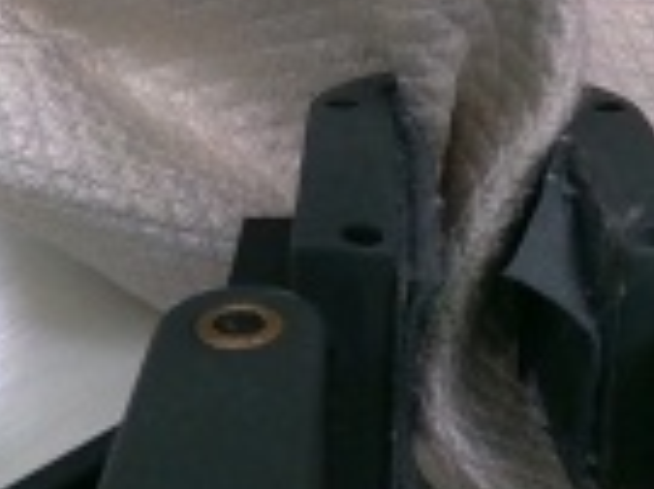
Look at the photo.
the surface at (632, 428) distance from viewpoint: 0.076m
the surface at (482, 36)-the surface at (375, 380) closer to camera: The surface at (375, 380)
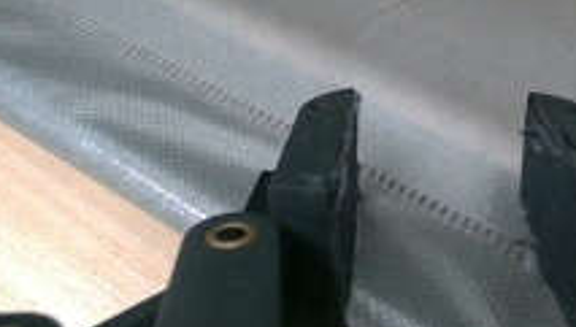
the surface at (106, 214) distance from viewpoint: 0.125m
the surface at (458, 236)-the surface at (68, 136) closer to camera: The surface at (458, 236)
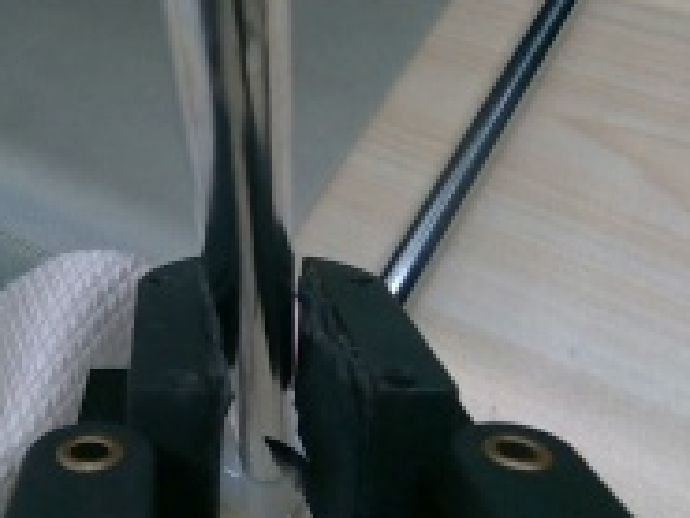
the surface at (106, 218) distance from viewpoint: 0.204m
the surface at (632, 113)-the surface at (330, 318) closer to camera: The surface at (330, 318)
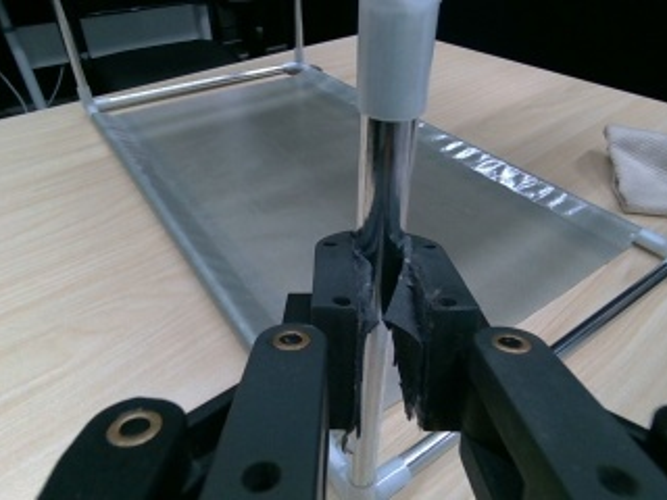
the surface at (19, 480) distance from viewpoint: 0.190m
the surface at (201, 236)-the surface at (580, 455) closer to camera: The surface at (580, 455)
